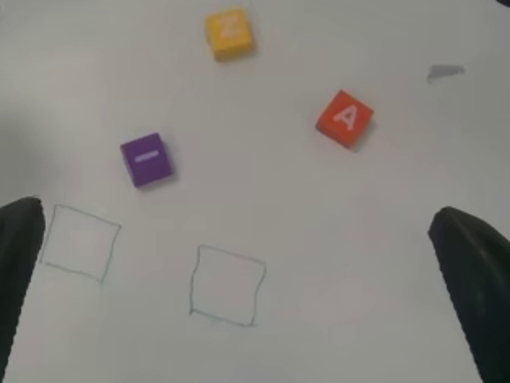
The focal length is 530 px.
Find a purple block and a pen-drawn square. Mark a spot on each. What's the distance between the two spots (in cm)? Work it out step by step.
Purple block: pixel (146, 158), depth ≈ 37.8 cm
Pen-drawn square: pixel (226, 271), depth ≈ 38.0 cm
Gap across the image ≈ 10.0 cm
Depth gap = 38.0 − 37.8 = 0.2 cm
Straight-line distance = √(gap across the image² + depth gap²) = √(10.0² + 0.2²) = 10.0 cm
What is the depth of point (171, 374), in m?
0.369
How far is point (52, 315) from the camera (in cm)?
37.7
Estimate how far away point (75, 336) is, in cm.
37.5
